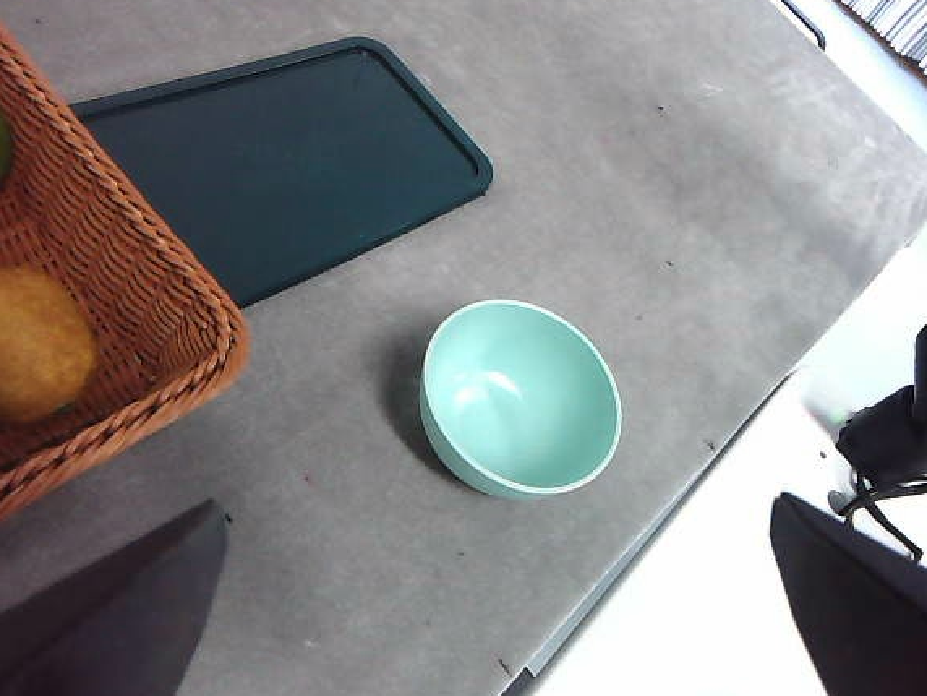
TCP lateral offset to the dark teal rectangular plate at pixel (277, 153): Left by 15 centimetres.
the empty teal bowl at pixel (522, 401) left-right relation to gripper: Right.
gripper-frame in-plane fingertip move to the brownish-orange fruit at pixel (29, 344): Left by 20 centimetres; down by 4 centimetres.
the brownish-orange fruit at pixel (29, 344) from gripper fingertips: 28 centimetres.
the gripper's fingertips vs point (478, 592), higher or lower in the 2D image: Higher.
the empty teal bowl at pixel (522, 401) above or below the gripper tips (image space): Above.
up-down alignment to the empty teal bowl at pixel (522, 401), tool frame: Down by 13 centimetres.
